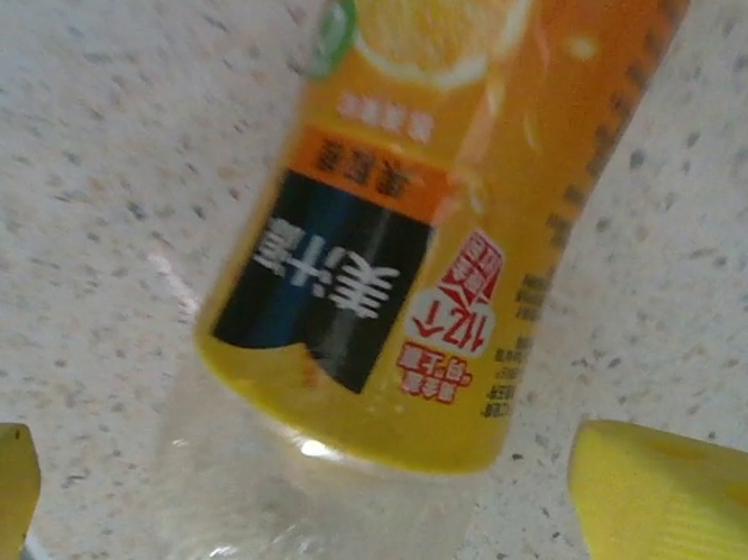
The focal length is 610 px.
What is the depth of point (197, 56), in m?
0.157
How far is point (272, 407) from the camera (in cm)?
9.4
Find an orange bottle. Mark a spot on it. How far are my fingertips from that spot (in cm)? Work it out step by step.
Where the fingertips would meet: at (301, 453), depth ≈ 9.3 cm
Orange bottle: at (416, 158), depth ≈ 8.9 cm
Ahead = object depth - fingertip depth = 8.9 - 9.3 = -0.4 cm
Right of the fingertips ≈ 1.7 cm
Down from the fingertips ≈ -4.5 cm
Distance = √(ahead² + right² + down²) = √((-0.4)² + 1.7² + (-4.5)²) = 4.8 cm
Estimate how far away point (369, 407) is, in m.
0.090
